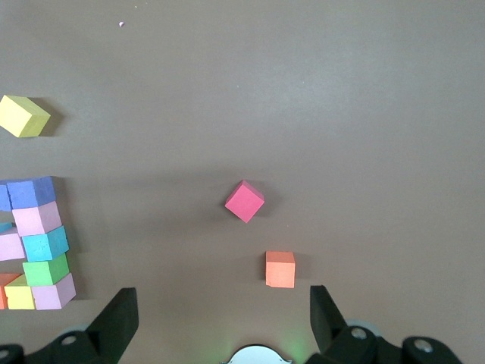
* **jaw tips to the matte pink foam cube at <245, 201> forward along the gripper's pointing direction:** 17.4 inches.
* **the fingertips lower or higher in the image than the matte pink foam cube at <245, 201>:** Lower.
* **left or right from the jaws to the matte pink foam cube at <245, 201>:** Right.
